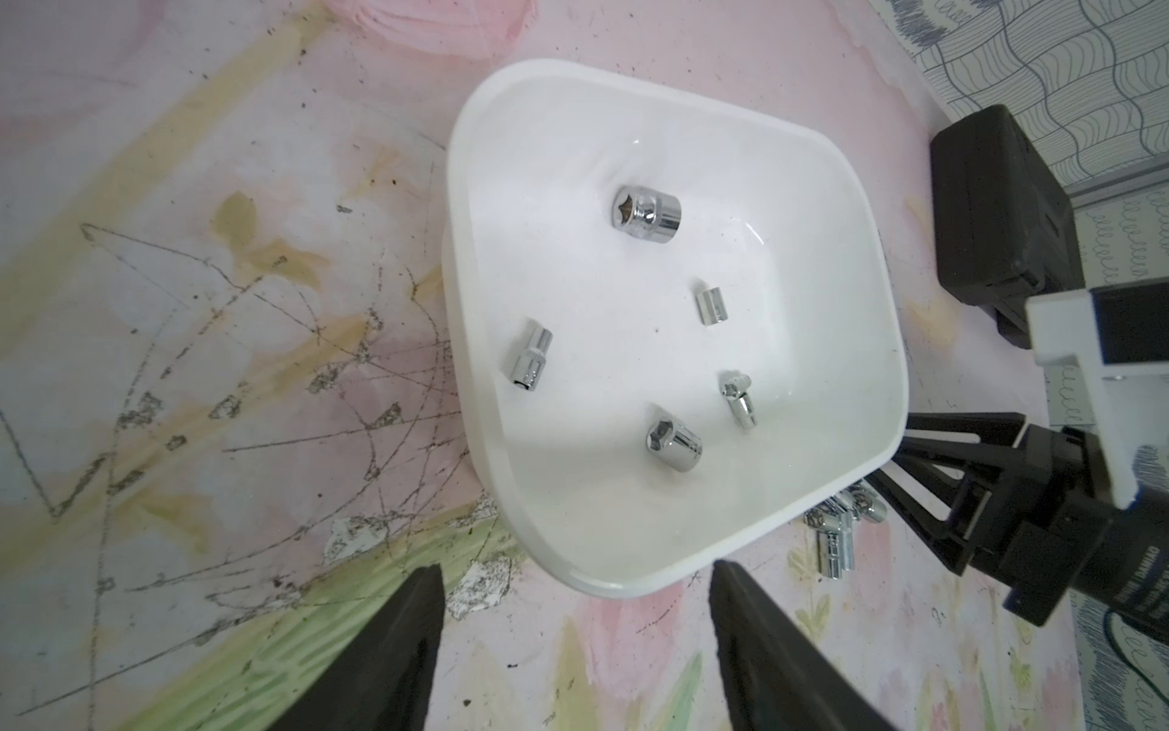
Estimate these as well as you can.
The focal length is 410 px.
how long is the largest socket @ (645, 215)
[cm]
3.7 centimeters
